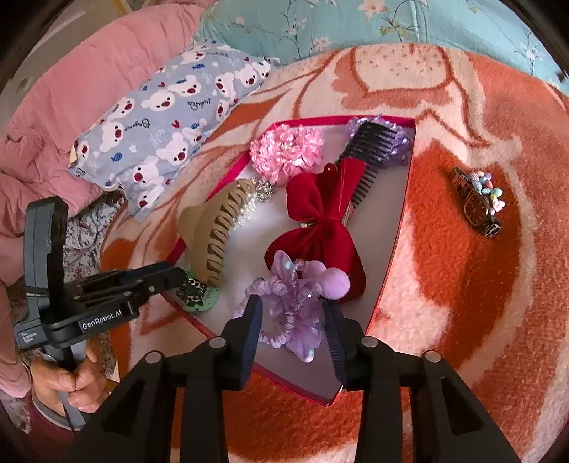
Q: How far is the red velvet bow at 320,228 from where the picture was taken? Measure in centimeters.
A: Roughly 16.9 cm from the viewpoint.
Q: Compute the depth difference, the bear-print pillow at 167,135 minus the black comb at 373,149. Measure in centimeters.
A: By about 17.0 cm.
Q: Depth-wise, how much farther is the surface at 294,80 than the surface at 283,188? Measure in centimeters.
A: 16.3 cm.
Q: depth check: the surface at 224,139 vs the lilac scrunchie at 298,302, which is farther
A: The surface at 224,139 is further.
